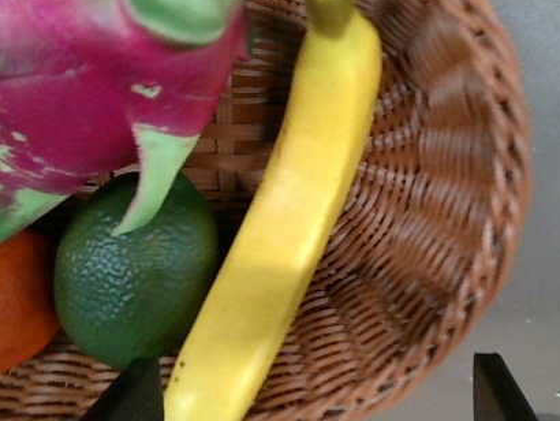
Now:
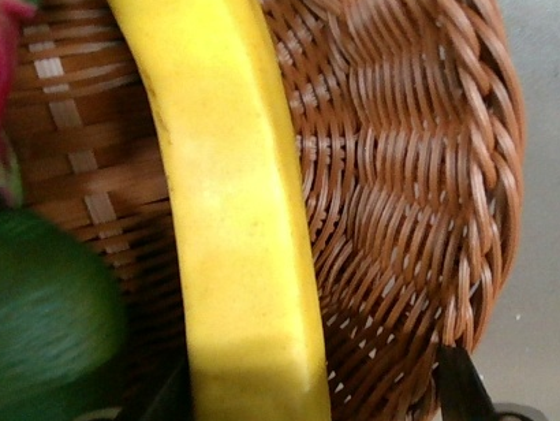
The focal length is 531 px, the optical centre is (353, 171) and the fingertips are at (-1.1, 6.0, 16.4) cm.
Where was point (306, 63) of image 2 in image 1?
[393, 116]
